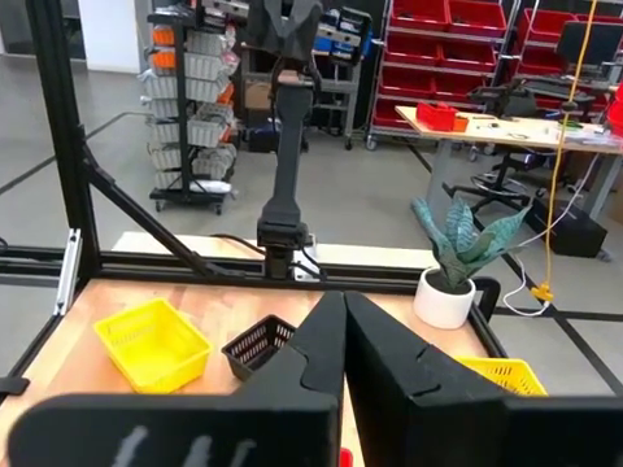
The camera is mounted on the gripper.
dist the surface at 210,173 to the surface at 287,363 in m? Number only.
3.07
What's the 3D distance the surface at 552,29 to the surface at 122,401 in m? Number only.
5.10
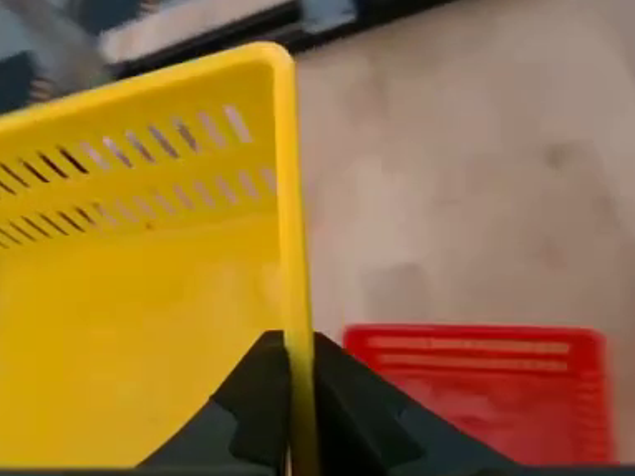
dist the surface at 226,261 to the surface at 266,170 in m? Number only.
0.03
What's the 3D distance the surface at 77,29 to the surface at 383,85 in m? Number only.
0.29
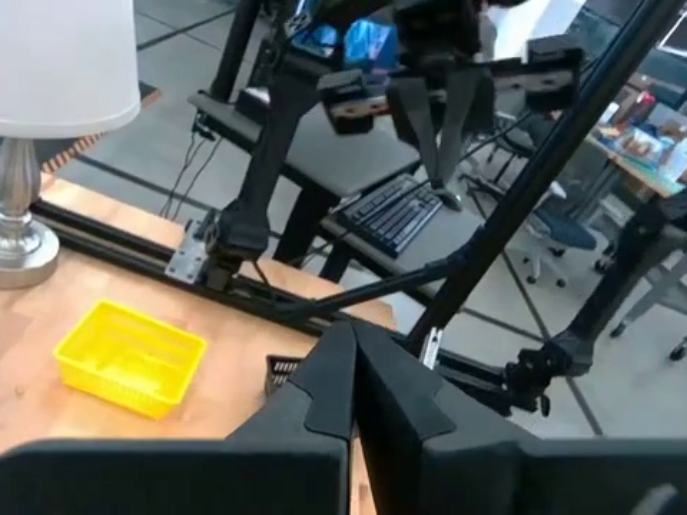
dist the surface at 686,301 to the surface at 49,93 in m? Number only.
4.33
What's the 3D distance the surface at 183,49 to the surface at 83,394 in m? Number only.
4.71
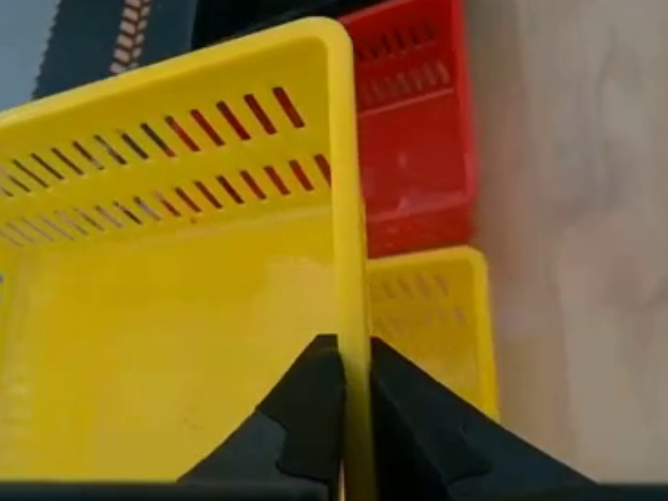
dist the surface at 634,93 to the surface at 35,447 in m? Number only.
0.27
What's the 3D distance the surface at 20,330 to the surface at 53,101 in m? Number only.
0.09
